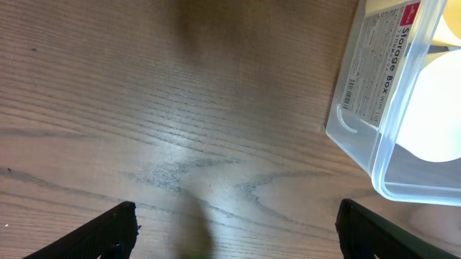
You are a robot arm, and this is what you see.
Operator: In this image, how far are the gripper's fingertips from the container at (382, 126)?
Robot: around 118 millimeters
